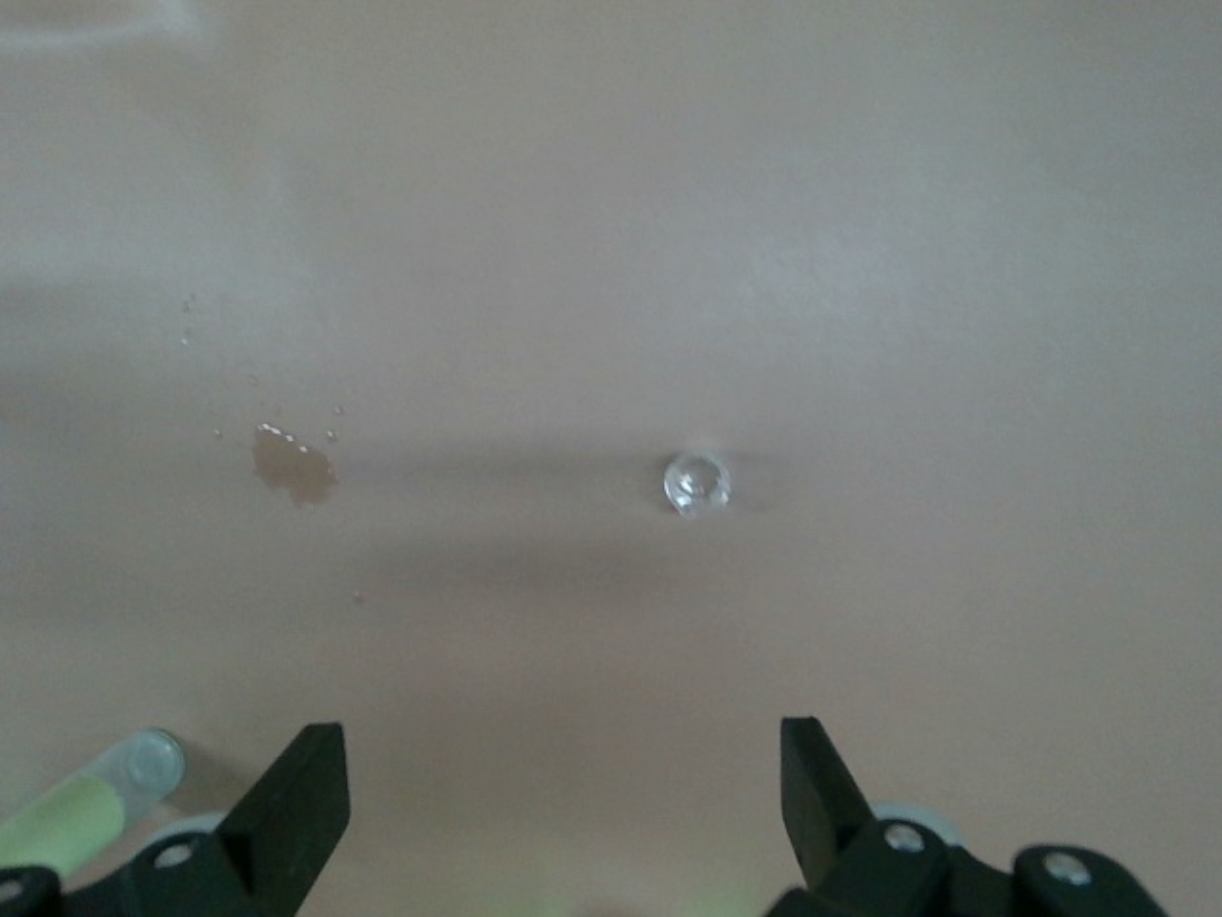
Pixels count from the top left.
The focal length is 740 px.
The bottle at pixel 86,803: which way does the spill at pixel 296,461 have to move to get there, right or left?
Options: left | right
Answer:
left
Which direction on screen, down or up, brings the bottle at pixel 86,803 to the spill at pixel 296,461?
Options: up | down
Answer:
up
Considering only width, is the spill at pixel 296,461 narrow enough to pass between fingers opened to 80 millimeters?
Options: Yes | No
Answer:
Yes
